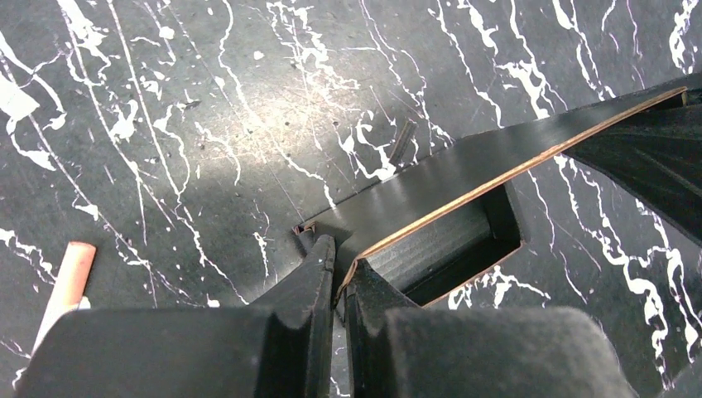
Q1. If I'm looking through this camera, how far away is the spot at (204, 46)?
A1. 19.7 cm

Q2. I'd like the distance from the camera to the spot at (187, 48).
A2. 19.5 cm

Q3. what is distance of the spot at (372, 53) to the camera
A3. 22.5 cm

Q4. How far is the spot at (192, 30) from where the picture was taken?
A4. 19.5 cm

